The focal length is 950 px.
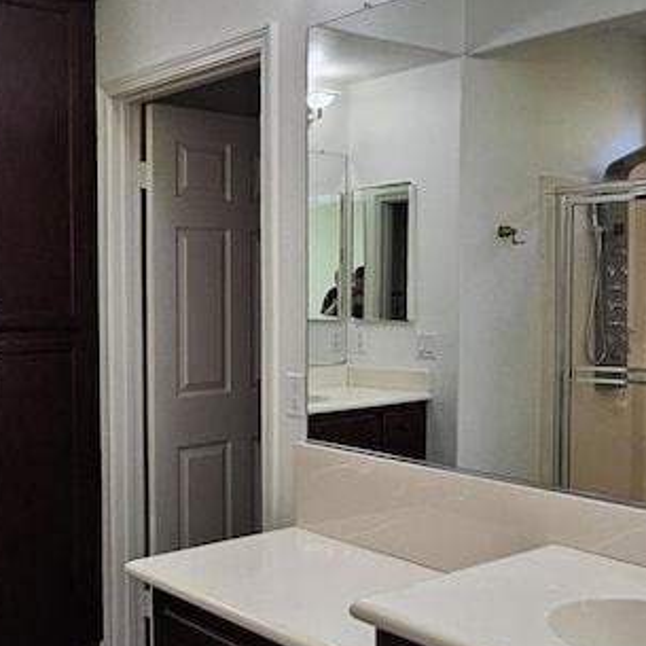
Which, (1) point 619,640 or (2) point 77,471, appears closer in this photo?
(1) point 619,640

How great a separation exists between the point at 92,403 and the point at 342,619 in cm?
174

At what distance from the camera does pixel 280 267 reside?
2583mm

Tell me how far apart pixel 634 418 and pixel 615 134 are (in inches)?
21.4

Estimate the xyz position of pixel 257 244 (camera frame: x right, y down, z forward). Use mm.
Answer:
(-267, -312, 3787)

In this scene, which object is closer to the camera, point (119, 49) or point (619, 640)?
point (619, 640)

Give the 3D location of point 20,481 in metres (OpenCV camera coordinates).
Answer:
(-1.03, 0.54, 3.14)

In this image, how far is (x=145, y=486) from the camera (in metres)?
3.35

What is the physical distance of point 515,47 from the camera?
2.06 meters

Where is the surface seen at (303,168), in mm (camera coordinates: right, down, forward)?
(-55, -410, 2534)

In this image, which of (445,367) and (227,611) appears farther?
(445,367)

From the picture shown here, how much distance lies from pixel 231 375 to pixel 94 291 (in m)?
0.65

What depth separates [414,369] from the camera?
7.58 feet

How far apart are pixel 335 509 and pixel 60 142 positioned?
1.65 metres

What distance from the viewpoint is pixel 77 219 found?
10.7 ft

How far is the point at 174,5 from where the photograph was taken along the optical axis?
9.60 ft

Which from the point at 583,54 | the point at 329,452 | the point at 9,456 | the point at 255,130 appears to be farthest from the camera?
the point at 255,130

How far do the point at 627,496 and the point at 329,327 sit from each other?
35.5 inches

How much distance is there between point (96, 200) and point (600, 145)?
1947 mm

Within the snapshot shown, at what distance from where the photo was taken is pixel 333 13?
241 cm

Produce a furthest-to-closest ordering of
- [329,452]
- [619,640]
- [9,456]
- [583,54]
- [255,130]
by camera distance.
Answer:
1. [255,130]
2. [9,456]
3. [329,452]
4. [583,54]
5. [619,640]

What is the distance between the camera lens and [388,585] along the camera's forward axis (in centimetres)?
204

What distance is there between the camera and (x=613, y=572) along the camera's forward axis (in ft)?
5.73
